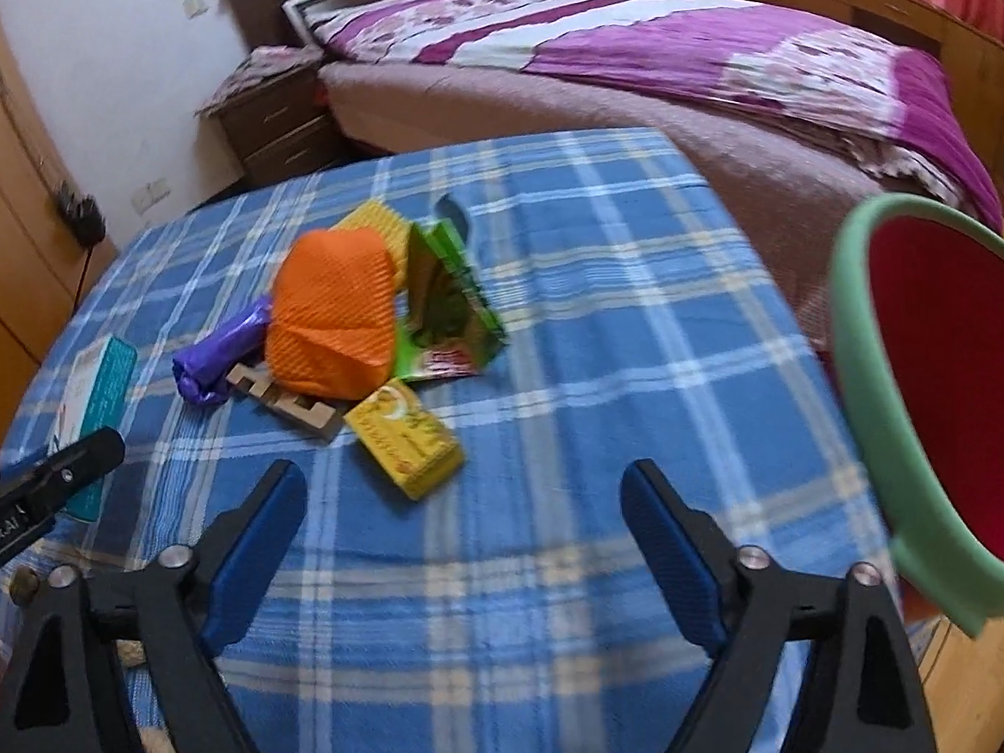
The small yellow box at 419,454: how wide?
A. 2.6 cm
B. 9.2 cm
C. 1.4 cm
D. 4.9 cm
A. 2.6 cm
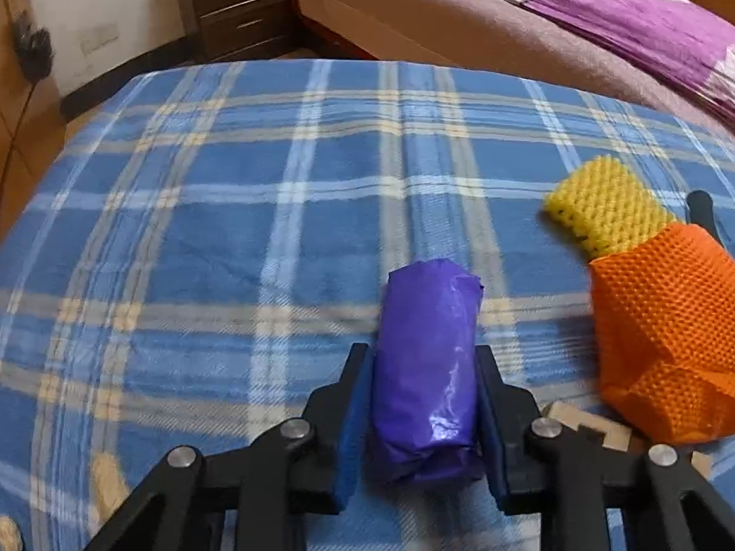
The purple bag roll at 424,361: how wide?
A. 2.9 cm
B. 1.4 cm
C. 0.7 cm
A. 2.9 cm
